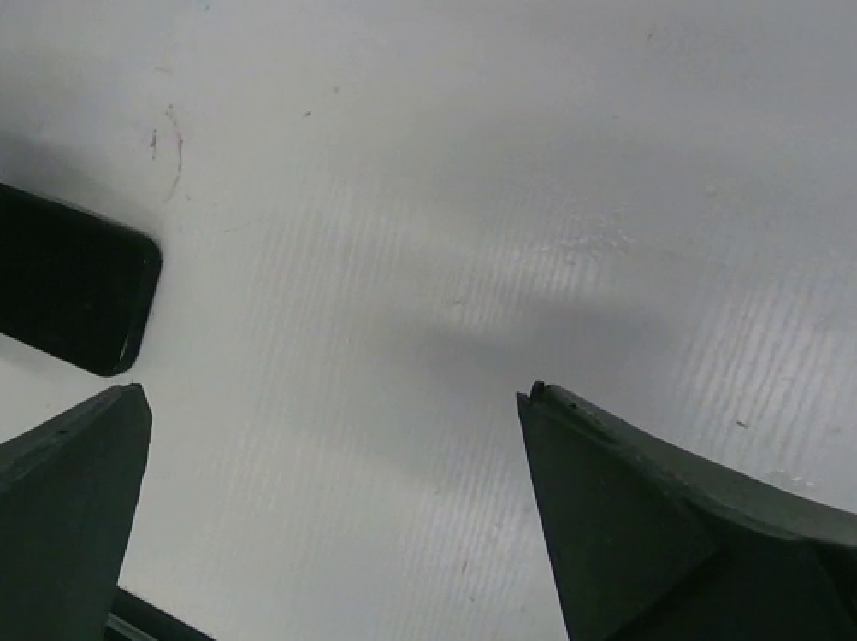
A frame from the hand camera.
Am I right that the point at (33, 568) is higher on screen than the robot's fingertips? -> no
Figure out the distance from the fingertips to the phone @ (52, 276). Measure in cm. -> 25 cm
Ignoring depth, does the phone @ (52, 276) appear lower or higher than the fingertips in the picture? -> higher
